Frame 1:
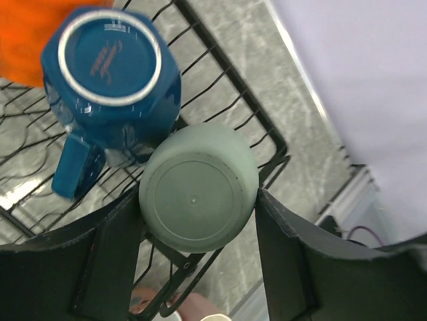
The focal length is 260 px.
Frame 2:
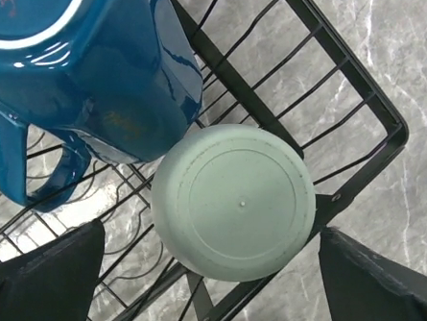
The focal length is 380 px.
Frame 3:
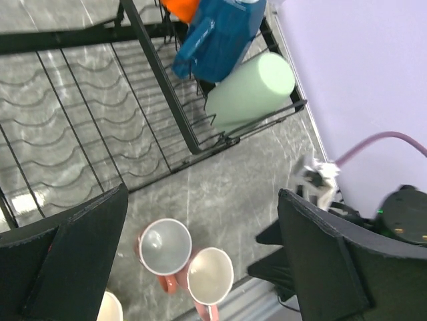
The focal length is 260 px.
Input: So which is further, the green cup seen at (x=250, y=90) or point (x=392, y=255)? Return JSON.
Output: {"answer": "green cup seen at (x=250, y=90)"}
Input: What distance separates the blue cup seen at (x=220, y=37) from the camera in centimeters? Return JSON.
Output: {"answer_cm": 28.8}
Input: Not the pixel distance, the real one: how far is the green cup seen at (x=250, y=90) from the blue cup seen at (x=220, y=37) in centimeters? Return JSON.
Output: {"answer_cm": 6.8}
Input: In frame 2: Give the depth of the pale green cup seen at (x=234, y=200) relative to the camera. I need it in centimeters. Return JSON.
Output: {"answer_cm": 12.6}
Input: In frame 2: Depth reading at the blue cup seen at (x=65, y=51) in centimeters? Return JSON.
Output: {"answer_cm": 11.2}
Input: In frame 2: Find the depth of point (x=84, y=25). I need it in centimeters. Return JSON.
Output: {"answer_cm": 11.1}
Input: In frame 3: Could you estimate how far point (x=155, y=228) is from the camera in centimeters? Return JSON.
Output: {"answer_cm": 43.6}
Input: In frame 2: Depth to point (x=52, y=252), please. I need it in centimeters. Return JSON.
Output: {"answer_cm": 10.7}
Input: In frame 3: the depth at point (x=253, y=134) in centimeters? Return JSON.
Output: {"answer_cm": 63.1}
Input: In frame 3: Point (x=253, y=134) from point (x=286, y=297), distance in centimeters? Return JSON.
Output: {"answer_cm": 38.0}
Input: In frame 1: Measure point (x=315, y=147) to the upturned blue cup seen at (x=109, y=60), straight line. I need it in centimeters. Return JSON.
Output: {"answer_cm": 58.4}
